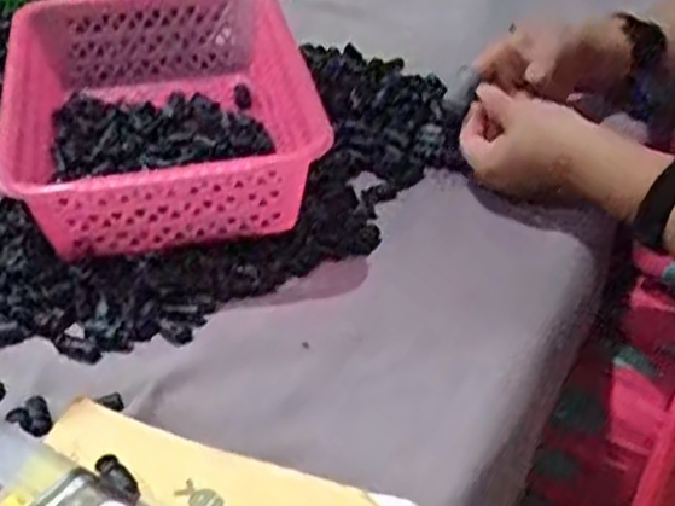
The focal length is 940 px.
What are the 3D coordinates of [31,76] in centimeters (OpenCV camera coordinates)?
(-23.3, -13.4, 72.8)

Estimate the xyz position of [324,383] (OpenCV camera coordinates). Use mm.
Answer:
(-8, 79, 567)

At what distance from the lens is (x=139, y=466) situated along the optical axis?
1.646ft

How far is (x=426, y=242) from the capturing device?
2.164 ft

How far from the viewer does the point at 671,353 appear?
2.313 ft

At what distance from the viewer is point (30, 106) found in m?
0.696

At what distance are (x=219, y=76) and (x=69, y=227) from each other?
0.888ft

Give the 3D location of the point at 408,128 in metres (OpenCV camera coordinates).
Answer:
(0.060, -0.104, 0.803)

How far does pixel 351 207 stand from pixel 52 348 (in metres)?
0.247

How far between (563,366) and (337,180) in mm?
215

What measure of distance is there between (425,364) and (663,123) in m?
0.480

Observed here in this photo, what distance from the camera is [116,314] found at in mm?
589

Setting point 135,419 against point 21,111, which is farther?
point 21,111

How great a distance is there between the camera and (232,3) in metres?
0.808

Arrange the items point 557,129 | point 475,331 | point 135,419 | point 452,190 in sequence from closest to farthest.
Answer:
point 135,419
point 475,331
point 557,129
point 452,190

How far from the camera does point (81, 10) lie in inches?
31.42

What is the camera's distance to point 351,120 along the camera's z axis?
0.773m

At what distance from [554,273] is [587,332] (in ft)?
0.204

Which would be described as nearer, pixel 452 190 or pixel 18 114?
pixel 18 114

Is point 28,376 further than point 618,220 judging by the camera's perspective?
No

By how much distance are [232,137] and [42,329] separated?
21.8 cm

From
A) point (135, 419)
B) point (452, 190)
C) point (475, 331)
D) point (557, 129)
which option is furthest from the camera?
point (452, 190)

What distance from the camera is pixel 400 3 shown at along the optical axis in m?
1.157
